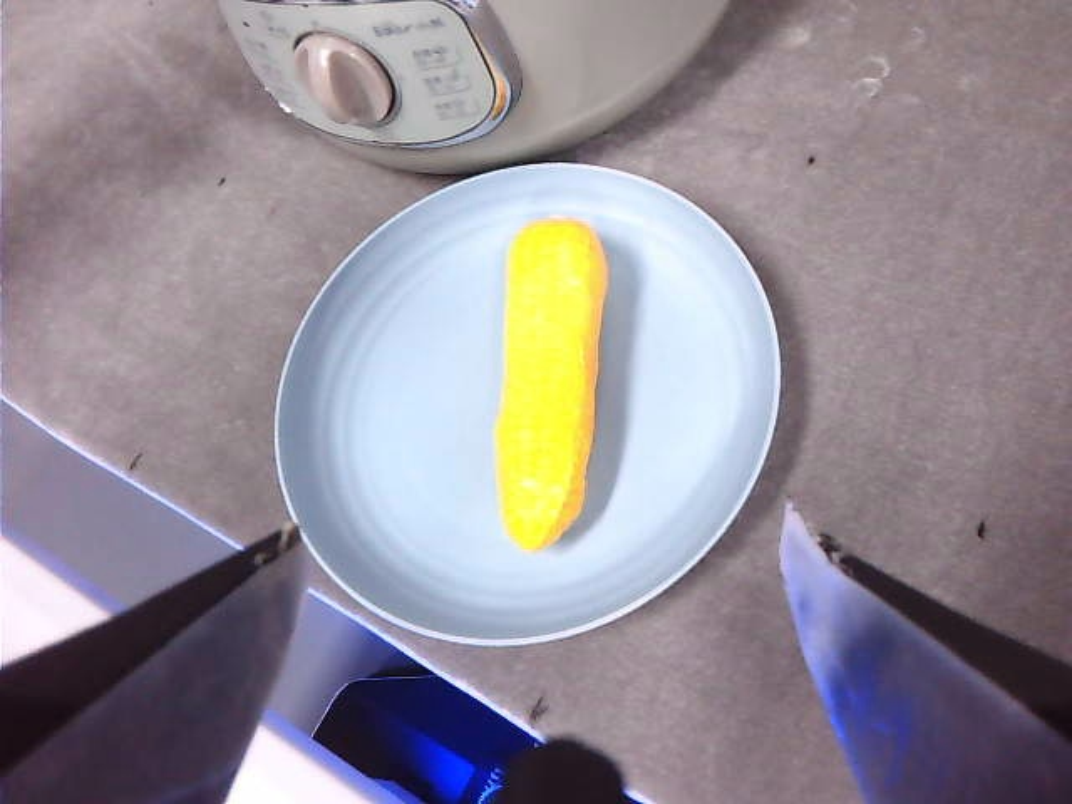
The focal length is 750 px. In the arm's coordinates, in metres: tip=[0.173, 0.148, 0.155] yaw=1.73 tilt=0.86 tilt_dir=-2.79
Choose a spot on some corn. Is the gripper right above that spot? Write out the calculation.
Corn: pixel (550, 382)
Where the gripper would land: (636, 663)
Offset right in the picture ≈ -0.023 m
Offset up in the picture ≈ 0.092 m
Picture right, in the arm's axes = (cos(yaw), sin(yaw)) = (cos(1.73), sin(1.73)) = (-0.159, 0.987)
Picture up, in the arm's axes = (-sin(yaw), cos(yaw)) = (-0.987, -0.159)
Move = offset right * picture right + offset up * picture up = -0.023 * (-0.159, 0.987) + 0.092 * (-0.987, -0.159) = (-0.087, -0.037) m
Goal = tip + move = (0.173, 0.148) + (-0.087, -0.037) = (0.086, 0.111) m
Length of the move = sqrt((-0.087)^2 + (-0.037)^2) = 0.095 m
Lined up (within 0.02 m)? 0.095 >= 0.02, so no
